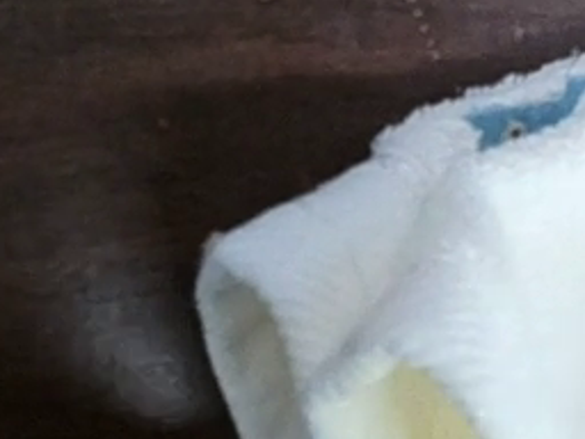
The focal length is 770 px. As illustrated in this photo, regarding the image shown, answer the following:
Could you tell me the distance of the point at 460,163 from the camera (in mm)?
101

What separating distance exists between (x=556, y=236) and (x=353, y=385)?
0.134 ft

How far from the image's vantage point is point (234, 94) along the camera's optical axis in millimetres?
100

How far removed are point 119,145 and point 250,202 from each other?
20 mm

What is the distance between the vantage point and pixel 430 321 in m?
0.088

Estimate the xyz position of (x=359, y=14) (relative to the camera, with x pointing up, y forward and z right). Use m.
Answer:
(0.029, 0.108, 0.010)

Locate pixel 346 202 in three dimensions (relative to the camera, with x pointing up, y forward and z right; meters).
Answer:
(0.002, 0.094, 0.007)

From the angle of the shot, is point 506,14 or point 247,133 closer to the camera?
point 247,133

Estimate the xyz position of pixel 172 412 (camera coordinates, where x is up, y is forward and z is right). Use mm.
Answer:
(-26, 102, -16)

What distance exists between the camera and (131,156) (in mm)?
95

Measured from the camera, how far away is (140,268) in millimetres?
97

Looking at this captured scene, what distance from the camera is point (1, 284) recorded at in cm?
8.9

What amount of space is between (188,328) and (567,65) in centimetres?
8.0

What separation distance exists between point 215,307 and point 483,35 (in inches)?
2.48

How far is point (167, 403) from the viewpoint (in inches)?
4.00

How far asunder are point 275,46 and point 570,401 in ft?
0.231

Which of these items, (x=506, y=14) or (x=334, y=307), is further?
(x=506, y=14)

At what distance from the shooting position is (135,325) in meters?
0.098

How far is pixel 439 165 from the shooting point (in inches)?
3.99

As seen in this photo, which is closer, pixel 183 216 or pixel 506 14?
pixel 183 216
